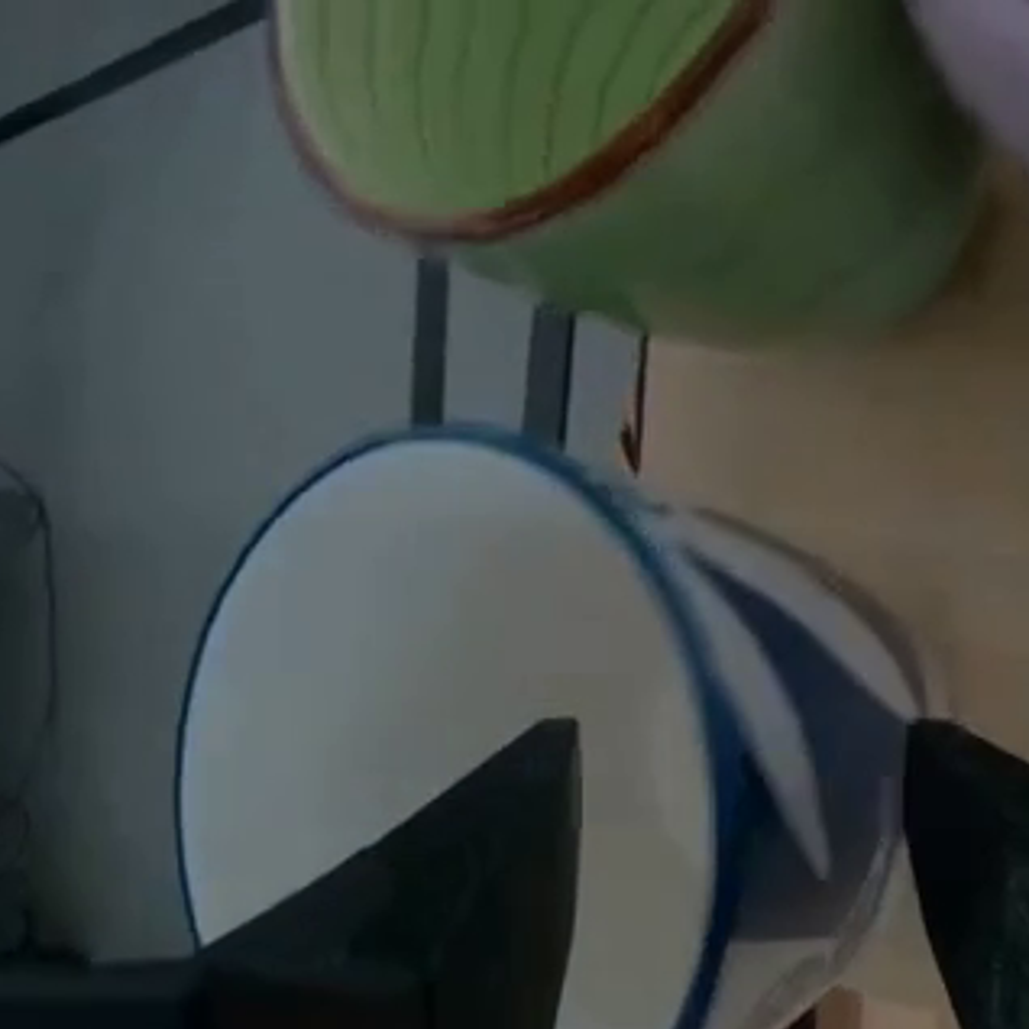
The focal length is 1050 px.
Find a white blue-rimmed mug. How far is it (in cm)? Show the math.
Location: (470, 597)
Edges: (233, 570), (841, 971)
Size in the image = sqrt((841 - 233)**2 + (971 - 570)**2) = 728 px
Real size ~ 8.9 cm
Distance from the camera = focal length * real size / size in the image = 1050 * 8.9 / 728 = 12.8 cm
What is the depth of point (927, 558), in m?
0.184
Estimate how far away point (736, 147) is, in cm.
11.3
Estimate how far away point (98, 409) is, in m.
2.046
